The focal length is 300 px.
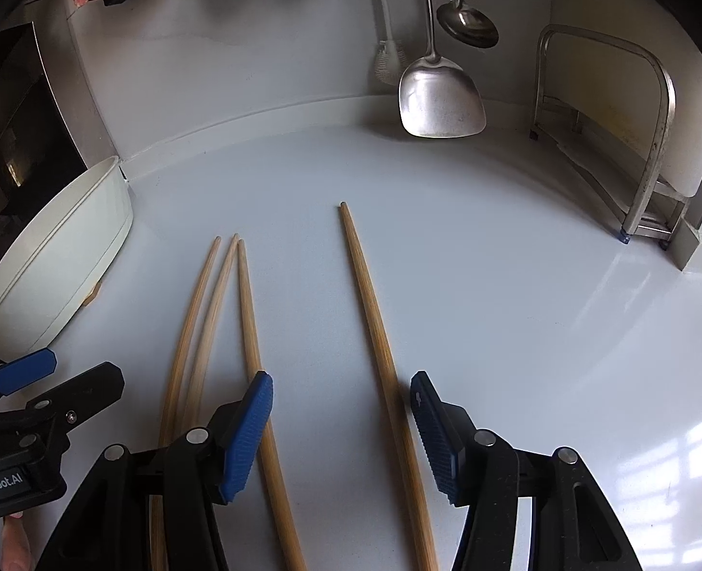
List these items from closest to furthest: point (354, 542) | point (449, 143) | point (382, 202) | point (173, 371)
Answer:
point (354, 542)
point (173, 371)
point (382, 202)
point (449, 143)

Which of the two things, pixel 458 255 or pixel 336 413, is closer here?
pixel 336 413

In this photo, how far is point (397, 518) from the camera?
88 millimetres

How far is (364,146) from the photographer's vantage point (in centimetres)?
30.0

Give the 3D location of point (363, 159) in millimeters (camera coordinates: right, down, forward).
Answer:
(13, -126, 278)

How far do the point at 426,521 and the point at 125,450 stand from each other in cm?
10.8

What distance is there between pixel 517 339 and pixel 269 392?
0.399 ft

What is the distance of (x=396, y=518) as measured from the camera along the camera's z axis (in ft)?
0.287

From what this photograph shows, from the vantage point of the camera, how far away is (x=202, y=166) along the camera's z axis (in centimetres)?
34.5

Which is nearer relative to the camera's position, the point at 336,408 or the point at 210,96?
the point at 336,408

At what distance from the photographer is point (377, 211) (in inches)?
8.37

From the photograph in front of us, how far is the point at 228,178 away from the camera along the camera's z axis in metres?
0.295

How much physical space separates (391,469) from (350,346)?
62 millimetres

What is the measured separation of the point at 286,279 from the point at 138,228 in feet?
0.742

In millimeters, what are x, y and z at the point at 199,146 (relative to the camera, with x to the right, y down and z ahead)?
(-230, -220, 380)

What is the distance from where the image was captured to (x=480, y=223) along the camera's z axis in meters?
0.195

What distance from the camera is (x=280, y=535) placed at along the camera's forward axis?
8.5 centimetres
